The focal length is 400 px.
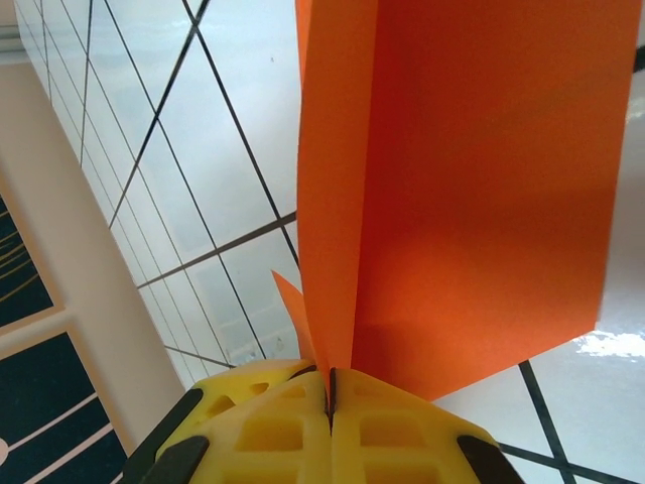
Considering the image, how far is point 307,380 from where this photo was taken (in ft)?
0.274

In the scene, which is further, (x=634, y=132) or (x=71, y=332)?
(x=71, y=332)

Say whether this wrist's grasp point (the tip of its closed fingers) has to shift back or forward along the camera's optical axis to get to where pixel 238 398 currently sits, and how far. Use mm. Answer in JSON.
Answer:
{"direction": "forward", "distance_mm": 38}

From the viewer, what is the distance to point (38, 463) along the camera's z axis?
55.8cm

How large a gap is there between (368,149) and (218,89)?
10.4cm

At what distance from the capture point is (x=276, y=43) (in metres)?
0.146

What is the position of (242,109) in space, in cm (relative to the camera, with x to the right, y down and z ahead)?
(-3.6, -6.2, 18.1)

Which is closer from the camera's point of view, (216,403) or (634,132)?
(634,132)

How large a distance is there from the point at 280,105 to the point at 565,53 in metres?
0.104

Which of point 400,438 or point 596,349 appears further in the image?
point 596,349

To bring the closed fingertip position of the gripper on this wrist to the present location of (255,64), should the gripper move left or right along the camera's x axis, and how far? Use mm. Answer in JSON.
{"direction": "left", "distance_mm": 29}

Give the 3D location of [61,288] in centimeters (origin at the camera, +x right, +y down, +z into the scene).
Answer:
(-39.6, 6.5, 60.0)

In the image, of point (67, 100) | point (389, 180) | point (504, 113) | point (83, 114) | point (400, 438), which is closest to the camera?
point (400, 438)

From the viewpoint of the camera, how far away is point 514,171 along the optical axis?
0.309 ft

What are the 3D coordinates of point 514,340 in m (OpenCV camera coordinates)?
(0.054, 0.027, 0.112)

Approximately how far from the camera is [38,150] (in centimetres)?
61.0

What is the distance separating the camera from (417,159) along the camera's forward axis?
11.2cm

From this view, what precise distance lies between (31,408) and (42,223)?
0.270 meters

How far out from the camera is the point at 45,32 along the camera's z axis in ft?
1.420

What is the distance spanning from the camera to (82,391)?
59.4 cm

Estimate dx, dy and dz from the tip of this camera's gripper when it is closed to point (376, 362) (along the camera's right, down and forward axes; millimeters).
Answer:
(19, 11, 63)

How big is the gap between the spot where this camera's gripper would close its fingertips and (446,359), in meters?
0.055

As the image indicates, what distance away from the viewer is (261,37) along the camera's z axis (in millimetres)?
151

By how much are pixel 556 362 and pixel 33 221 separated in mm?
702

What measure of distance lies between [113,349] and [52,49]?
0.422 metres

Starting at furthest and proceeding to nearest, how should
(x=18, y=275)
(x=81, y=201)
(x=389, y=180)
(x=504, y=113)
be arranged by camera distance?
(x=81, y=201)
(x=18, y=275)
(x=389, y=180)
(x=504, y=113)

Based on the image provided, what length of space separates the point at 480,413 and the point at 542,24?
11.8 centimetres
